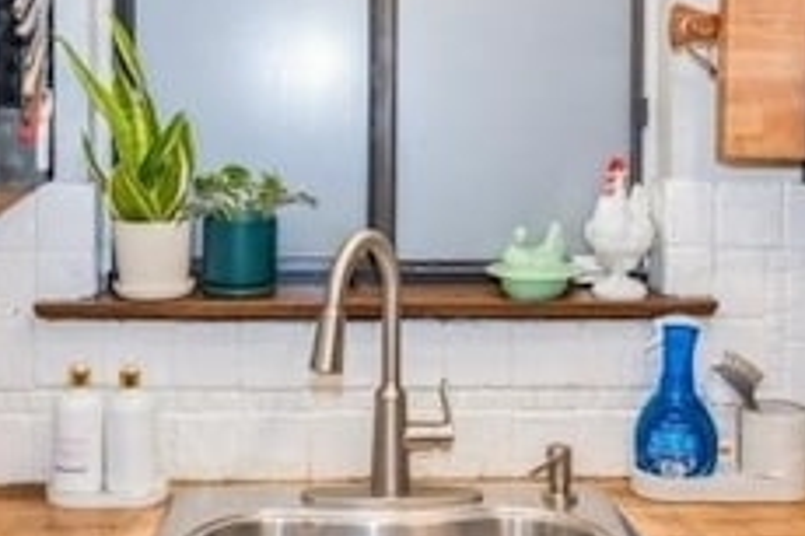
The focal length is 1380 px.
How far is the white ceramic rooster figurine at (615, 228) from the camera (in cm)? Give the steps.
Edges: (618, 156), (618, 300)
Actual span: about 20.6 cm
Apparent span = 300 - 156 = 144 px
Distance = focal length * actual span / apparent span = 1380 * 20.6 / 144 = 197.4 cm
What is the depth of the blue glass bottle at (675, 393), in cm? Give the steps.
Edges: (675, 318), (675, 480)
Actual span: about 22.5 cm
Apparent span = 480 - 318 = 162 px
Distance = focal length * actual span / apparent span = 1380 * 22.5 / 162 = 191.7 cm
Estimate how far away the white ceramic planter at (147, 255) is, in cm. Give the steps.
Edges: (113, 260), (192, 260)
Actual span: about 11.1 cm
Apparent span = 192 - 113 = 79 px
Distance = focal length * actual span / apparent span = 1380 * 11.1 / 79 = 193.9 cm
